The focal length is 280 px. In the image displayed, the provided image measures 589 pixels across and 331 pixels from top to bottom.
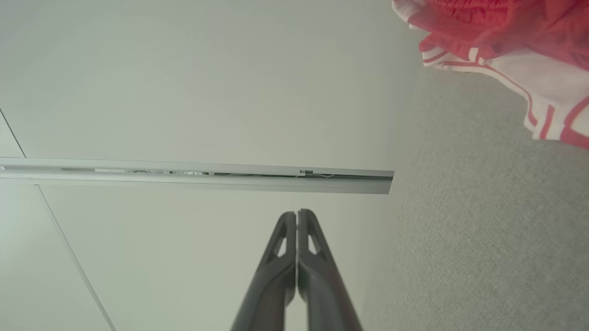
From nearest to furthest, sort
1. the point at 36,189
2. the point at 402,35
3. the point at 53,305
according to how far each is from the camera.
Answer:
the point at 402,35 < the point at 36,189 < the point at 53,305

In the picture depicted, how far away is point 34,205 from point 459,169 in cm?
105.0

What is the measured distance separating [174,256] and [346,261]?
536 millimetres

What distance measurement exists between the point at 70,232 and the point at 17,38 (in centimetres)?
52.5

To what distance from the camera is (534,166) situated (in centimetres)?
15.4

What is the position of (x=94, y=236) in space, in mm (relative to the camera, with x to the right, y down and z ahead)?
(-605, 215, 825)

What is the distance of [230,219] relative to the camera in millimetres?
795

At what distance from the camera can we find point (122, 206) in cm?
78.2

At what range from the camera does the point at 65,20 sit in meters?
0.61

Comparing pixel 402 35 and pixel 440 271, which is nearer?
pixel 440 271

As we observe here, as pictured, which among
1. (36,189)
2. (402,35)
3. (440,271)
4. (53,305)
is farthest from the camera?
(53,305)

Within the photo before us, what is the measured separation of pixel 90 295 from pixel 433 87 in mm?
1178

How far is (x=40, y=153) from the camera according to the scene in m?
0.73

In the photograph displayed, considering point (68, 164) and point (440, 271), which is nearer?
point (440, 271)

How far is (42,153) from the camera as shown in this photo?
2.394ft

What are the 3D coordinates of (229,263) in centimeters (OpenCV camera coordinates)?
(-20.4, 30.6, 85.6)

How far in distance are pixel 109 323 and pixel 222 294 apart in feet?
1.54

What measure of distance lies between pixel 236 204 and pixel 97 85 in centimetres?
42.9

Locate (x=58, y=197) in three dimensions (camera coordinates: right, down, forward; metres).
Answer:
(-0.666, 0.091, 0.774)

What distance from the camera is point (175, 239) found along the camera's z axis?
32.48 inches

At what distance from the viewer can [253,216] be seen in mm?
790

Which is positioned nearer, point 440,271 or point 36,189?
point 440,271

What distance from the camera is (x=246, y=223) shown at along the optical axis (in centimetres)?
79.9
